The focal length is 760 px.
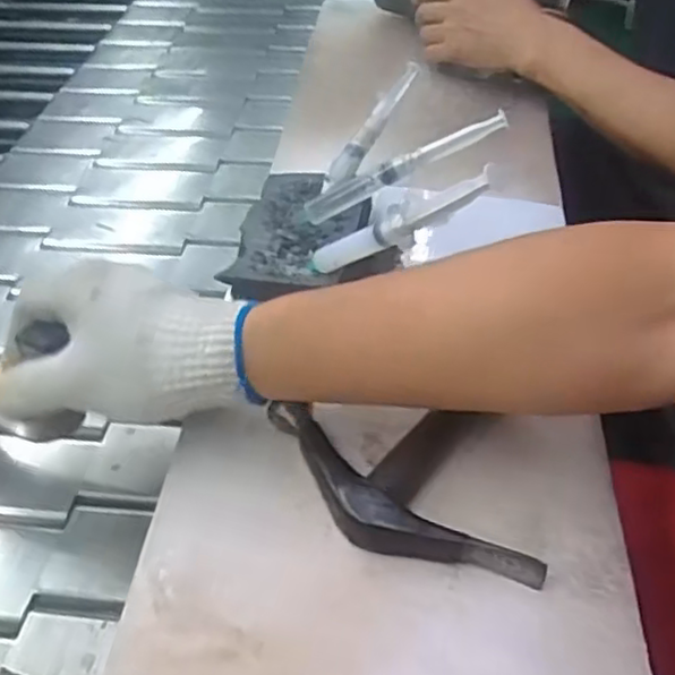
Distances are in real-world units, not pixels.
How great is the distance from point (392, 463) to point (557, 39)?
462 mm

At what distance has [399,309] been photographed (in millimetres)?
384

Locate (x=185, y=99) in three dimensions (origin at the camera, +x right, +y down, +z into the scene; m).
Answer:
(-0.175, -0.275, 0.860)

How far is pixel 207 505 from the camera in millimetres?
440

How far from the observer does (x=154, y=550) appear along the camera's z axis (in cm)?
42.0

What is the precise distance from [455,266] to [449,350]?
44 millimetres

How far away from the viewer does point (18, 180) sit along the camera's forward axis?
757mm

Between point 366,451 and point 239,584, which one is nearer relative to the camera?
point 239,584

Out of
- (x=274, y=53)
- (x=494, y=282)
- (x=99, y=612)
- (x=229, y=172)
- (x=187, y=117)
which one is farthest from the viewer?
(x=274, y=53)

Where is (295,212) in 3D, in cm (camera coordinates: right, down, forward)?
(-3.1, -9.3, 55.7)

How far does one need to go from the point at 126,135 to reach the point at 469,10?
38.0cm

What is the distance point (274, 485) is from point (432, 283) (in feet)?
0.494

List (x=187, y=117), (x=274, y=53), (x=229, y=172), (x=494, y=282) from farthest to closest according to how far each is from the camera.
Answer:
(x=274, y=53) > (x=187, y=117) > (x=229, y=172) > (x=494, y=282)

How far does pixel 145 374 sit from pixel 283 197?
0.699 ft

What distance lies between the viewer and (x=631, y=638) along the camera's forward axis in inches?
14.87

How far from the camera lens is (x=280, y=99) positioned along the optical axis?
2.798 feet

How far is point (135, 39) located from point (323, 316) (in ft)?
2.497

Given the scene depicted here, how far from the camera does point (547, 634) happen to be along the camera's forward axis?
15.03 inches

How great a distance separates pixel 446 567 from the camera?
403 millimetres

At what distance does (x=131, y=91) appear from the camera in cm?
87.8

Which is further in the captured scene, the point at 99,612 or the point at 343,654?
the point at 99,612

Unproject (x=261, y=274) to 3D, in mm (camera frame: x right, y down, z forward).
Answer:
(-51, -43, 511)

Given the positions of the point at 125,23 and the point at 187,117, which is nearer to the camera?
the point at 187,117
